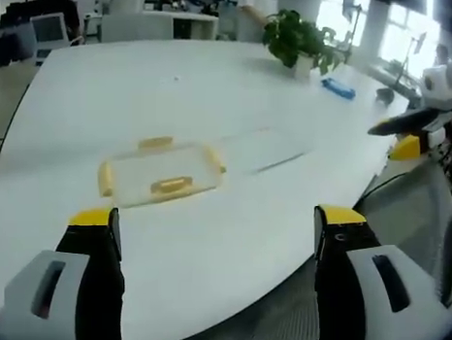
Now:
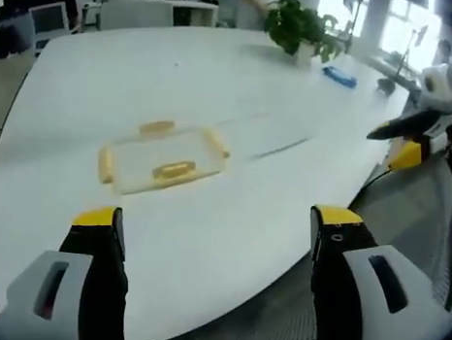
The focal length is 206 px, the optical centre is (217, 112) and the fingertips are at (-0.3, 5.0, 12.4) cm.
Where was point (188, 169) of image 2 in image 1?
[185, 184]
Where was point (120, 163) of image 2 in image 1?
[120, 178]
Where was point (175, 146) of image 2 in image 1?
[173, 161]
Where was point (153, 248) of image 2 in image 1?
[151, 259]
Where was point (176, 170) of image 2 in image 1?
[173, 185]
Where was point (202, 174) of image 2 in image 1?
[198, 189]
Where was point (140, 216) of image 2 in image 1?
[138, 228]
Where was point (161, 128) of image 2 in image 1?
[160, 144]
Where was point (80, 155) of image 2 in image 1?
[79, 169]
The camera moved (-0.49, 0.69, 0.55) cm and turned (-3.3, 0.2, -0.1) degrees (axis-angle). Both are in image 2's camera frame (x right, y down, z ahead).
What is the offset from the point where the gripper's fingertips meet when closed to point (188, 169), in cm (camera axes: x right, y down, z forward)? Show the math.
In image 1: (185, 184)
Lens distortion: small
With the camera's turn undone = (185, 184) rotated by (3.3, -0.2, 0.1) degrees = (185, 171)
Shift in x = 185 - 188 = -3 px, too small to triangulate
Depth by eye ≈ 27.5 cm
Right of the camera ≈ -4.0 cm
Down from the camera ≈ 7.8 cm
From the fingertips = (right, down, depth) - fingertips = (-4.0, 7.8, 27.5) - (-0.3, 5.0, 12.4) = (-3.7, 2.8, 15.1) cm
Would the fingertips close on that exact spot? no
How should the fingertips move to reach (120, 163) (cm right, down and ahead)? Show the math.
In image 1: (120, 178)
Lens distortion: too large to triangulate
Depth by eye ≈ 28.3 cm
Right of the camera ≈ -14.8 cm
Down from the camera ≈ 7.8 cm
From the fingertips = (right, down, depth) - fingertips = (-14.8, 7.8, 28.3) - (-0.3, 5.0, 12.4) = (-14.5, 2.8, 15.9) cm
Would the fingertips close on that exact spot? no
